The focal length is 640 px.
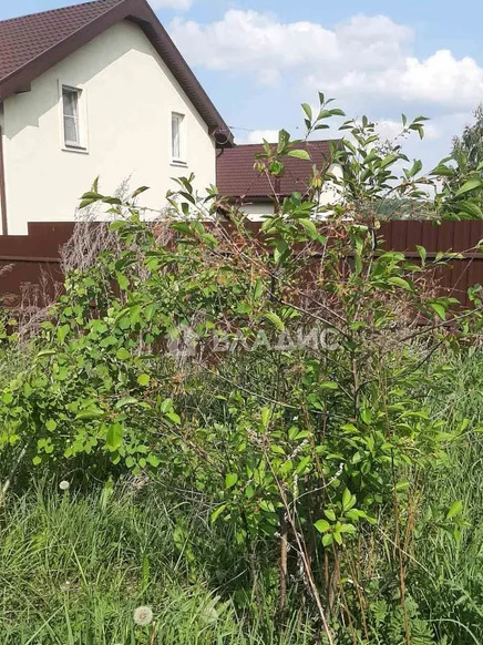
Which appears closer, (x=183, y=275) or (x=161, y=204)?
(x=183, y=275)

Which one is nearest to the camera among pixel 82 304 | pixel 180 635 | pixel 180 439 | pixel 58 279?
pixel 180 635

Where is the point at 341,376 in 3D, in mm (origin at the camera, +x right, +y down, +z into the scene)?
(333, 179, 2100)

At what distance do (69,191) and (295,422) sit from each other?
41.9 ft

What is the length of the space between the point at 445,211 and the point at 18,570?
6.81 feet

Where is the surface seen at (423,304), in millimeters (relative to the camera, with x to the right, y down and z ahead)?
(553, -55, 1917)

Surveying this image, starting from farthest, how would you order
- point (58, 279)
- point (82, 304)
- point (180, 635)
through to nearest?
point (58, 279), point (82, 304), point (180, 635)

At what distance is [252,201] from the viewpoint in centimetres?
288

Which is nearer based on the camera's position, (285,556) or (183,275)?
(285,556)

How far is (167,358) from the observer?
316 cm

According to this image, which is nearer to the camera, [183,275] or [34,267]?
[183,275]

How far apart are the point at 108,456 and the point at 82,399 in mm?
899

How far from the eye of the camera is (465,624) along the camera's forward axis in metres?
2.02

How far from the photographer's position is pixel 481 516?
268cm

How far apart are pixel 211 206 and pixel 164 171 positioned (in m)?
15.2

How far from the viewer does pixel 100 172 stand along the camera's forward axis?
1488 centimetres

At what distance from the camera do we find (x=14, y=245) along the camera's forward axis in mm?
7778

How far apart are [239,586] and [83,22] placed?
45.5 feet

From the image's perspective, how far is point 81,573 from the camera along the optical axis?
7.93ft

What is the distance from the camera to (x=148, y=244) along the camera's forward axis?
237cm

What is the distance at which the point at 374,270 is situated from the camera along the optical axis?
183 cm

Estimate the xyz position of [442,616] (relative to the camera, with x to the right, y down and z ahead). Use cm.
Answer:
(67, 98, 208)

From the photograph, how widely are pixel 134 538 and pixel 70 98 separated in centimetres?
1327
